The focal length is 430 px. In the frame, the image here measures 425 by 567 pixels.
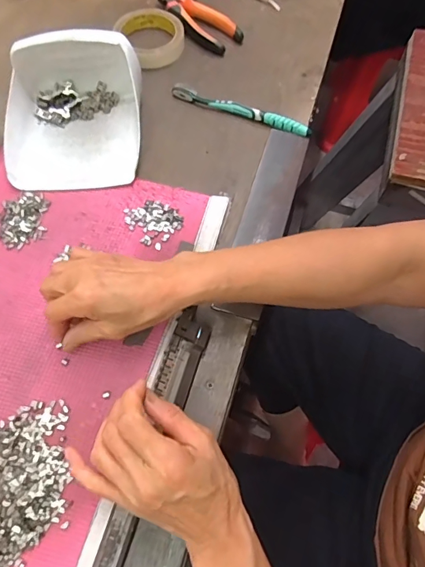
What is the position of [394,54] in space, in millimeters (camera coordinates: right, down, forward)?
(514, -648, 1193)

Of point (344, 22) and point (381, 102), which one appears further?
point (344, 22)

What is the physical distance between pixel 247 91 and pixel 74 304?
0.396m

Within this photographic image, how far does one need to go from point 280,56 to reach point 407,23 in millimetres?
764

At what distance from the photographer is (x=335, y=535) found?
503 mm

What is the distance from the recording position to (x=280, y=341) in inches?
23.57

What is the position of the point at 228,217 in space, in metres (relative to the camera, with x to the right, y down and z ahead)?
(0.018, -0.075, 0.482)

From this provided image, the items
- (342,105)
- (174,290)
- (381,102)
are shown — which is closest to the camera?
(174,290)

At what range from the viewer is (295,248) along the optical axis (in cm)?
37.4

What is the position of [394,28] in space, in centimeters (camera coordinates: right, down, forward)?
(48.7, -68.2, 113.0)

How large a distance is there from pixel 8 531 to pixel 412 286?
38.8 centimetres

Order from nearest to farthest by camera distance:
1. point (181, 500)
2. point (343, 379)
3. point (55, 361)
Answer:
point (181, 500), point (55, 361), point (343, 379)

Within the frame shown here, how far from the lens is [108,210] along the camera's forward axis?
0.473 meters

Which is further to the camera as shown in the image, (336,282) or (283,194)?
(283,194)

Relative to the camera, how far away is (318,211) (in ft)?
3.806

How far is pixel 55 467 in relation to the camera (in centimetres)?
36.2

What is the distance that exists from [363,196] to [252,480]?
1.033m

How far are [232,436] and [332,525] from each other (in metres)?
0.475

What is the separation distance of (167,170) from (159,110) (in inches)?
3.75

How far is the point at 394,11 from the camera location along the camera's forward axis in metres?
1.080

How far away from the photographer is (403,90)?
0.610 meters

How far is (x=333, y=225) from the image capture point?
1.270 m

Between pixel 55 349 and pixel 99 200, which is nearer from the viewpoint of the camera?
pixel 55 349
